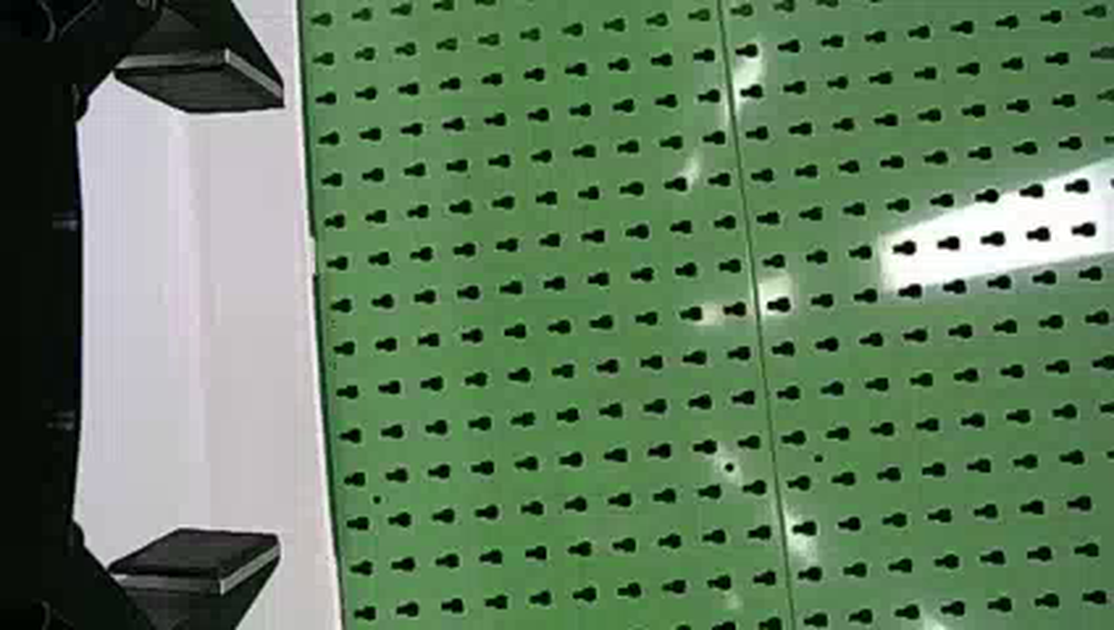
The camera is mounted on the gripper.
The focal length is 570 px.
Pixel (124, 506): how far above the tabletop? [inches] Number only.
11.3
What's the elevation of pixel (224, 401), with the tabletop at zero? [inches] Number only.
7.1
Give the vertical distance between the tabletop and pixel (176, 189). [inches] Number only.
8.7
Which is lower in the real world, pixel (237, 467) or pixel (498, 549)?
pixel (498, 549)
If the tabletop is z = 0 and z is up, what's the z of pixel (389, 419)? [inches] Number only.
0.0
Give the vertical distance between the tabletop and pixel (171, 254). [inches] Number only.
9.0
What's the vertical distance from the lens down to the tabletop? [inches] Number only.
25.7
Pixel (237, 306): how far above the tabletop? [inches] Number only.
6.0
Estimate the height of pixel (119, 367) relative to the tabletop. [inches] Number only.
11.1
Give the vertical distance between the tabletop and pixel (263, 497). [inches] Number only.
5.2
